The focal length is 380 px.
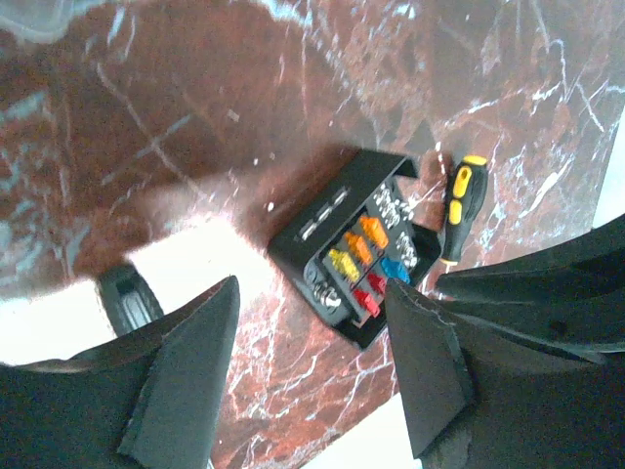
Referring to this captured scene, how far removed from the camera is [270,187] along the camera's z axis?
0.625 feet

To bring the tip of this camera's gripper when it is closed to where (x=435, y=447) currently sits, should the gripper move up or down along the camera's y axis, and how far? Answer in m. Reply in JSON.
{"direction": "down", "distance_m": 0.030}

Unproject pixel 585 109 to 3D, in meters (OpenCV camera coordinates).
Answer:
(0.301, -0.140, 0.419)

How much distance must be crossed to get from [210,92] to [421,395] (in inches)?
5.38

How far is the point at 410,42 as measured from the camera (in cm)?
22.1

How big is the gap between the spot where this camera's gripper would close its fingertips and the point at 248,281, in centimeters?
5.7

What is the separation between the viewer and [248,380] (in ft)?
0.72

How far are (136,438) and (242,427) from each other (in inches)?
7.19

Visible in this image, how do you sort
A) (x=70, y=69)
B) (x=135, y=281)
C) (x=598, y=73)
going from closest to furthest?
(x=70, y=69), (x=135, y=281), (x=598, y=73)

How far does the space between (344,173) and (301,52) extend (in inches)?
2.59

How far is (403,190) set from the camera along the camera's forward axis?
0.26m

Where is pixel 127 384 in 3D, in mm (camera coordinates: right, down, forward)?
(-31, 24, 62)

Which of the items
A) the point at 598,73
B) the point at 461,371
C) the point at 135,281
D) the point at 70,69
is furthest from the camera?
the point at 598,73

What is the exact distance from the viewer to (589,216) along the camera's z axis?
544 mm

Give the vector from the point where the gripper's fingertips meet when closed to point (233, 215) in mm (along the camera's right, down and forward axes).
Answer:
(-32, -28, 32)

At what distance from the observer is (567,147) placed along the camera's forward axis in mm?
418

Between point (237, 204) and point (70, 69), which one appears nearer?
point (70, 69)

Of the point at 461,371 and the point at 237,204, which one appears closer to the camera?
the point at 461,371

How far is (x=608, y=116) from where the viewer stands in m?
0.47

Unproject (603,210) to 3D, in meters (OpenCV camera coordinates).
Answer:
(0.445, -0.039, 0.582)

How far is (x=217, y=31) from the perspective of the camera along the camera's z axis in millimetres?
152

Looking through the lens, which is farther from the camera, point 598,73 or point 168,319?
point 598,73

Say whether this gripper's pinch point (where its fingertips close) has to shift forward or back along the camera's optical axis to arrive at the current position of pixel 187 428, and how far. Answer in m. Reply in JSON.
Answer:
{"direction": "back", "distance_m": 0.060}

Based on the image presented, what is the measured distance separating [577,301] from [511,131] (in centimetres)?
22.6

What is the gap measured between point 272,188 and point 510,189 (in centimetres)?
26.7

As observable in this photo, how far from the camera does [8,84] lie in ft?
0.39

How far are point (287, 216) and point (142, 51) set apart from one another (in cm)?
9.9
